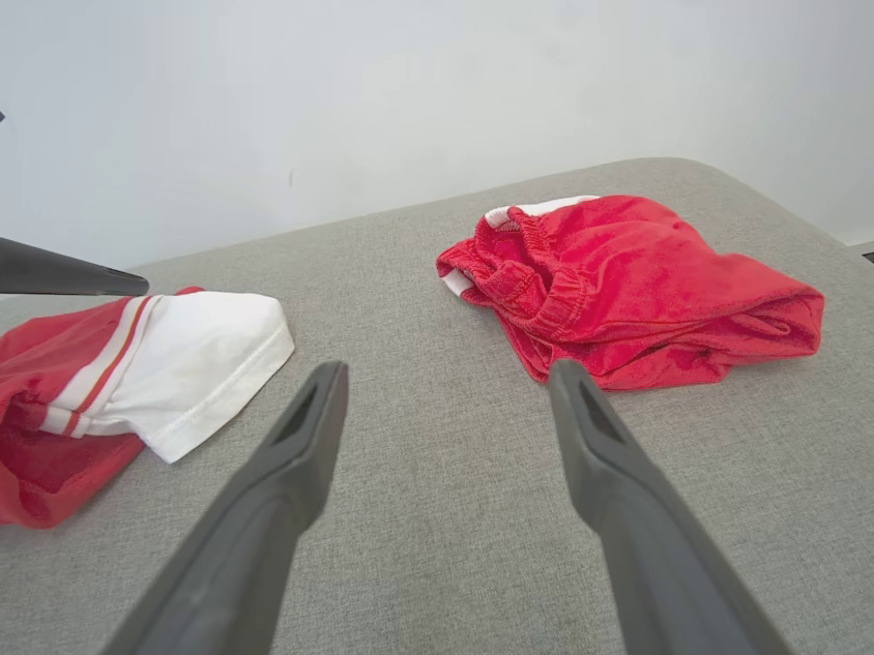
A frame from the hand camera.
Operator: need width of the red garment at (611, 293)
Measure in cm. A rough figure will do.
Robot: The breadth of the red garment at (611, 293) is about 18 centimeters.
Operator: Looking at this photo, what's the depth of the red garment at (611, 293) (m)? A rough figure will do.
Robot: The z-distance from the camera to the red garment at (611, 293) is 0.26 meters.
